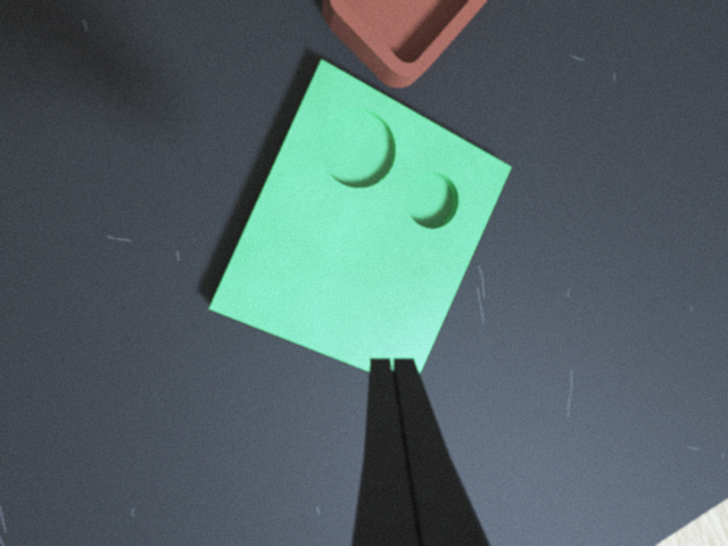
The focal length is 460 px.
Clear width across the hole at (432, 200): 3.2 centimetres
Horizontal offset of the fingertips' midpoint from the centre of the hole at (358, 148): 9.0 centimetres
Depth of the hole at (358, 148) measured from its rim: 0.6 centimetres
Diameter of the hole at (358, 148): 4.3 centimetres
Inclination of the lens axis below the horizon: 76°
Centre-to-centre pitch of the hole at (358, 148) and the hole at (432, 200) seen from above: 5.1 centimetres
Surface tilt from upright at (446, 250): 90°
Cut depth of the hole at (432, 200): 0.8 centimetres
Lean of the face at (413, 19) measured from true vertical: 90°
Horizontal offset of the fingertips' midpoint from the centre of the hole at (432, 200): 8.6 centimetres
